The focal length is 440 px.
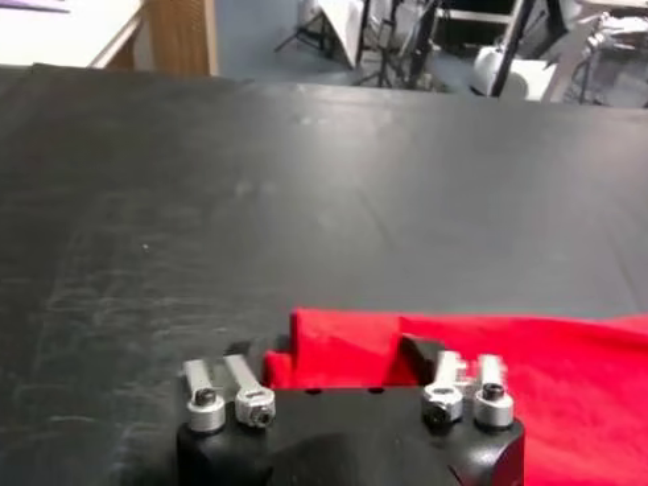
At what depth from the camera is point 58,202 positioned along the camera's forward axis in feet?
0.962

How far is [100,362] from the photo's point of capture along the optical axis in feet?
0.672

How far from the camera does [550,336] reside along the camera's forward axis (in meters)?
0.234

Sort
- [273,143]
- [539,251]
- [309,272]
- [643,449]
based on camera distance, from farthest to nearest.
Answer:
1. [273,143]
2. [539,251]
3. [309,272]
4. [643,449]

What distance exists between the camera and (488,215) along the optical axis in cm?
34.7

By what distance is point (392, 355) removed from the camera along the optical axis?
0.738 feet

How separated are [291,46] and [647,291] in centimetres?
327.8

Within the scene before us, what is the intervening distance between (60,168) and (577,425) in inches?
14.83

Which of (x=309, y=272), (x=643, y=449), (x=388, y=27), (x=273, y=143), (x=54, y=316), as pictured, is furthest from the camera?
(x=388, y=27)

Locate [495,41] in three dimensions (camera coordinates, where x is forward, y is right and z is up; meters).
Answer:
(3.551, 1.407, 1.647)

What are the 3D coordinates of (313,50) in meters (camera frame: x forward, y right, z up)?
(3.159, -0.077, 1.399)

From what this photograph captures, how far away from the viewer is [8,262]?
0.246m

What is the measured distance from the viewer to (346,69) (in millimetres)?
2930

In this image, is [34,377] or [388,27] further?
[388,27]

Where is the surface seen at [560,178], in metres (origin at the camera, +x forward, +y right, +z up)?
(0.410, 0.223, 0.060)

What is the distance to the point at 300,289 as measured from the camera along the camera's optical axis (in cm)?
25.9

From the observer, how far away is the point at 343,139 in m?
0.415

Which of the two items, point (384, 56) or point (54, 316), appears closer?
point (54, 316)

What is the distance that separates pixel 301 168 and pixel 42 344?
0.744 feet

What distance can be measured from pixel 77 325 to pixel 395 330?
16.4 cm

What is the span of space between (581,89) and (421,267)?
10.745 ft

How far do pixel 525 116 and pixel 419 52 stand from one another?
174.3cm
